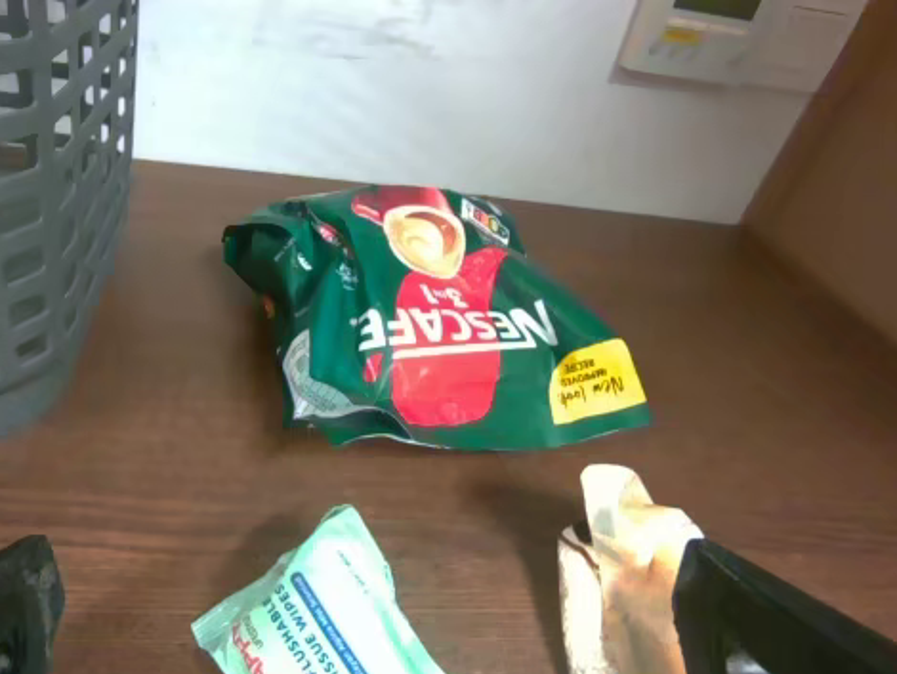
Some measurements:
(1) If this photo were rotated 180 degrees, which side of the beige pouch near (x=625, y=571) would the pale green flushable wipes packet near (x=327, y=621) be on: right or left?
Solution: right
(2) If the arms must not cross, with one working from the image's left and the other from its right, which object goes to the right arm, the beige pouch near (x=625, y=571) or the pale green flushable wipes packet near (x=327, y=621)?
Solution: the beige pouch
